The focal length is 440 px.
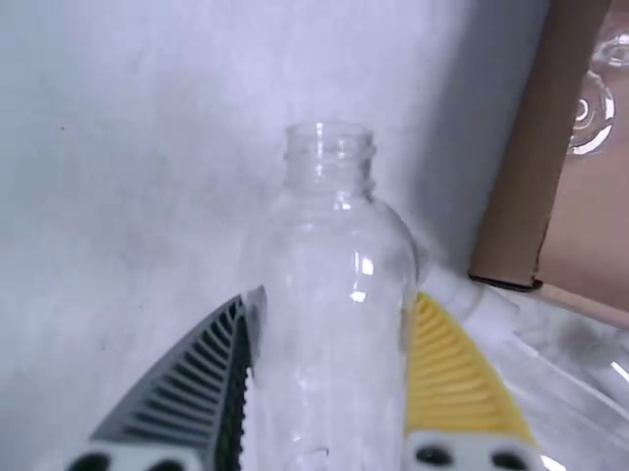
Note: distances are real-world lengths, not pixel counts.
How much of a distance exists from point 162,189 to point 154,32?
64mm

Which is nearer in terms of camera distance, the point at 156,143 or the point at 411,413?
the point at 411,413

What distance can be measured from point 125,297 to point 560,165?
16.8 centimetres

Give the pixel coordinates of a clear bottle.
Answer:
[330, 284]

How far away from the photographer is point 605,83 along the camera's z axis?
185 mm

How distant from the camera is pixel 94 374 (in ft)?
0.584

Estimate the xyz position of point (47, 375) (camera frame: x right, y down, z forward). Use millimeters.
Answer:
(-107, 55, 177)

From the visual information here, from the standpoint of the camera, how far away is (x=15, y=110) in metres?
0.178

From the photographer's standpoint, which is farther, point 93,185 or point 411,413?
point 93,185

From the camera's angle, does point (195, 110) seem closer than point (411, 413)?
No

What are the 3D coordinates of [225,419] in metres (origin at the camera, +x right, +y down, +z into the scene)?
(-0.018, 0.036, 0.088)

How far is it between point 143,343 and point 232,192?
0.071 m

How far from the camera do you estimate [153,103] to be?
181 millimetres

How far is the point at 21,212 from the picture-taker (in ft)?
0.583

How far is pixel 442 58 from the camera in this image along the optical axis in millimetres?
187

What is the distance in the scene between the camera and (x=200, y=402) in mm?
89

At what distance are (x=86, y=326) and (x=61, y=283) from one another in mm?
20

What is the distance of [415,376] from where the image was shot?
9.8cm
